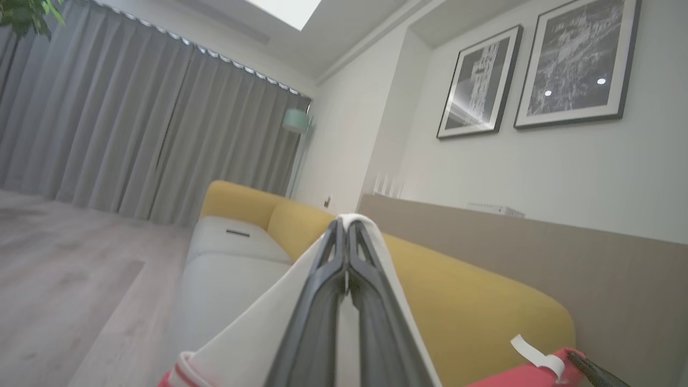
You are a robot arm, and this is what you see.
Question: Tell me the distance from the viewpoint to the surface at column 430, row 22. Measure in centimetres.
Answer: Roughly 179.5 centimetres

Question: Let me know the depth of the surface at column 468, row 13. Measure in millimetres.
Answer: Roughly 1622 millimetres

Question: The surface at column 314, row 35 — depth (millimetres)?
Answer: Roughly 2713 millimetres

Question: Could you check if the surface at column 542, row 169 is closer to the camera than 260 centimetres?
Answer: Yes

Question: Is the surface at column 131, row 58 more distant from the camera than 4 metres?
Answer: No

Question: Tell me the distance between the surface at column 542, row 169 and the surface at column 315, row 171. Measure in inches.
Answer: Roughly 80.3 inches

